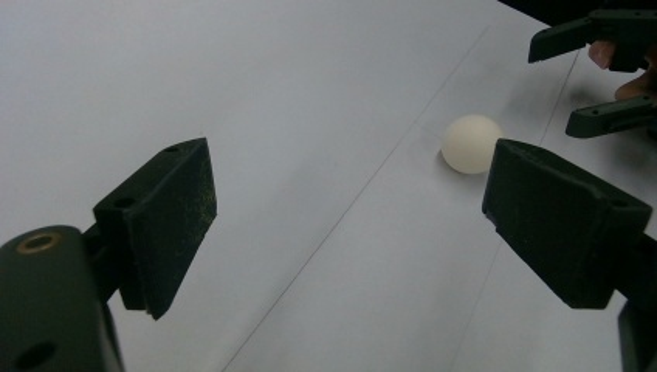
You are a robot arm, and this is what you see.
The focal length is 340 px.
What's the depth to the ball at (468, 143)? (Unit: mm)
214 millimeters.
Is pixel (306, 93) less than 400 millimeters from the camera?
Yes.
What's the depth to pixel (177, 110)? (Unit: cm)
22.4 centimeters.
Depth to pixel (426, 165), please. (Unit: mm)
240 millimeters.
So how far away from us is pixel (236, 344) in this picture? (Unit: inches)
6.3 inches.
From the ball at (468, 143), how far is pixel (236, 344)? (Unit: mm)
177 millimeters.
